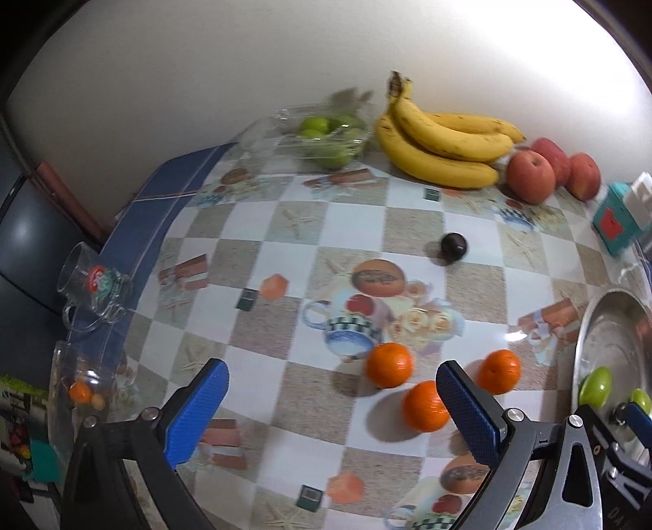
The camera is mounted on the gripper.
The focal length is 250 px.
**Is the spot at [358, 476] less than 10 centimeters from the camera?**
no

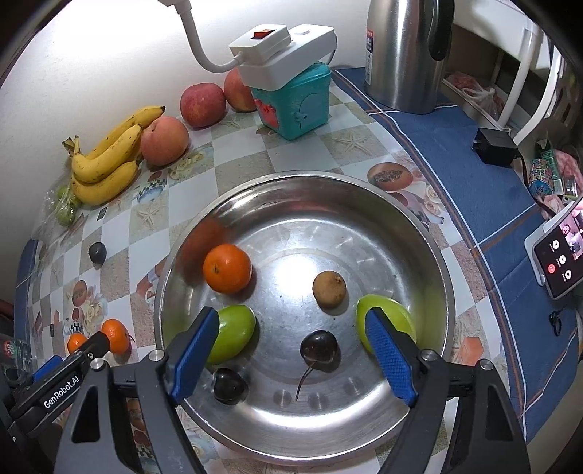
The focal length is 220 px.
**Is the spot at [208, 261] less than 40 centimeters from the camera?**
yes

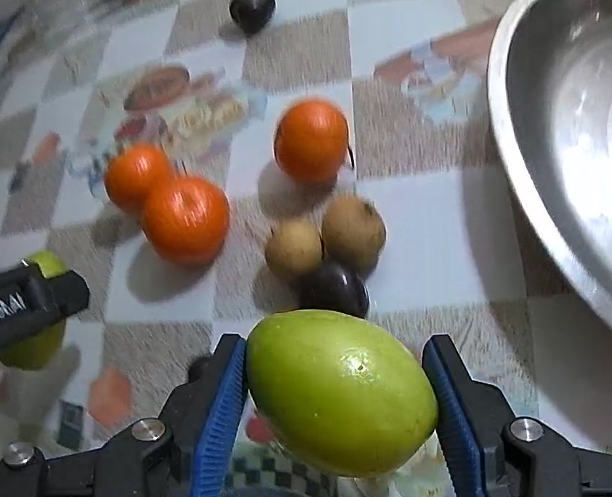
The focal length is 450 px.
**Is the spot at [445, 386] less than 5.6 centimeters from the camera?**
no

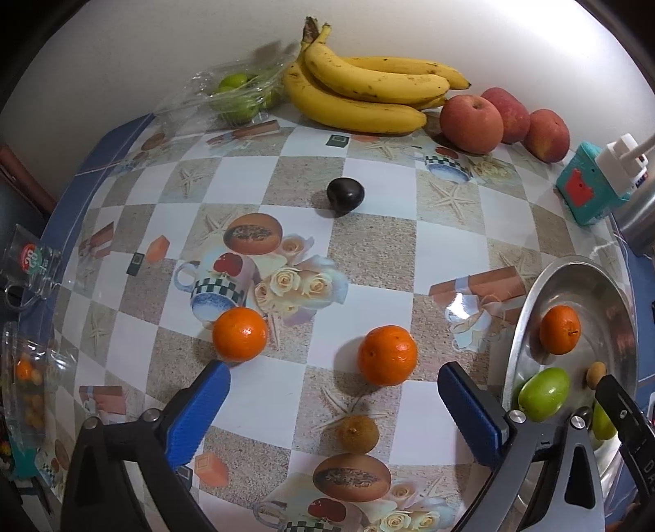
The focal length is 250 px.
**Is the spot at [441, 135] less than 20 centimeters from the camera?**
no

